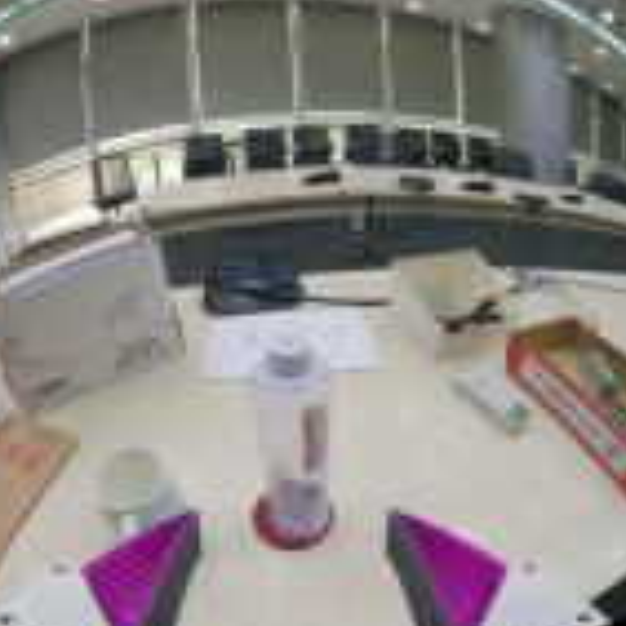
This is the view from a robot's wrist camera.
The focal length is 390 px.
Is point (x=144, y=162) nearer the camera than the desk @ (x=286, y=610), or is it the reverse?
the desk @ (x=286, y=610)
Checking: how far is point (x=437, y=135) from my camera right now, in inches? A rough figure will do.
Close to 208 inches.
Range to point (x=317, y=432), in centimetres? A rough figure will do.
Around 28 centimetres.
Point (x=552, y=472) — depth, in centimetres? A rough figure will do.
Point (x=552, y=472) sits about 42 centimetres away.
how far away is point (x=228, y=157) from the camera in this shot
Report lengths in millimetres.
Around 4557 millimetres.
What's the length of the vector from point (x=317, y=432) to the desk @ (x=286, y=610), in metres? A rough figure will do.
Roughly 0.19 metres.
